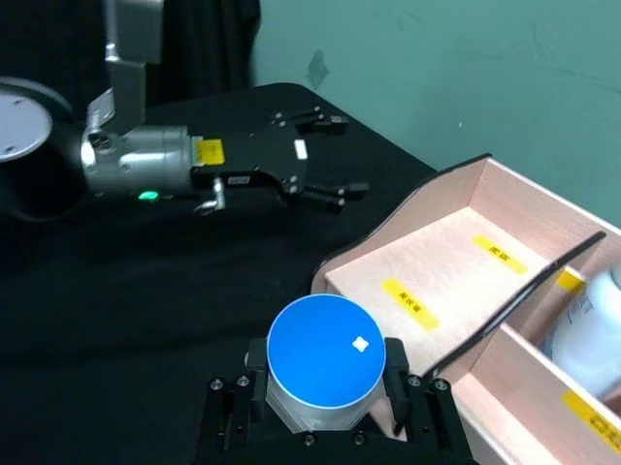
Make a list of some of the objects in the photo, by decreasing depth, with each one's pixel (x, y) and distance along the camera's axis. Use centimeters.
1. wooden box: [473, 268]; 30.8 cm
2. white plastic bottle: [584, 341]; 20.8 cm

